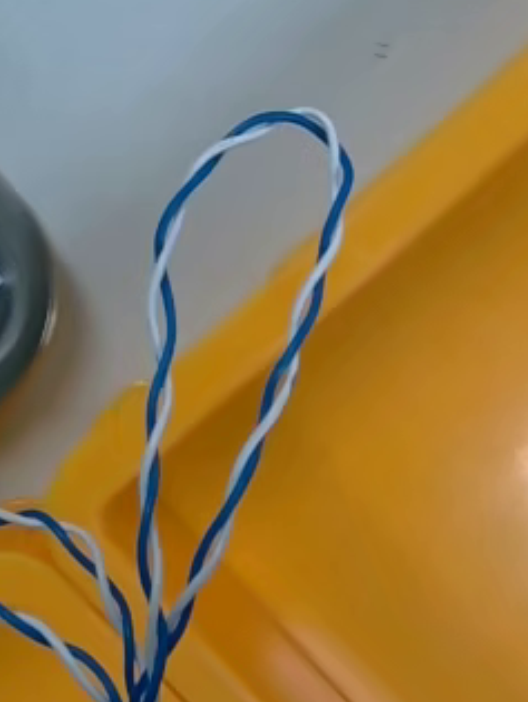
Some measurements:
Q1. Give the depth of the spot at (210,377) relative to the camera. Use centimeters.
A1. 22.8 cm

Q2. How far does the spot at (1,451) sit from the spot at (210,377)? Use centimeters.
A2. 10.2 cm

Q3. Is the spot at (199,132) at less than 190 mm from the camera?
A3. nope

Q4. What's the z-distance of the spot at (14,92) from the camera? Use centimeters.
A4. 27.4 cm

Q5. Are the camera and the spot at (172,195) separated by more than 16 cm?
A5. yep

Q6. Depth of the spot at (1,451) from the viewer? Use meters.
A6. 0.291 m

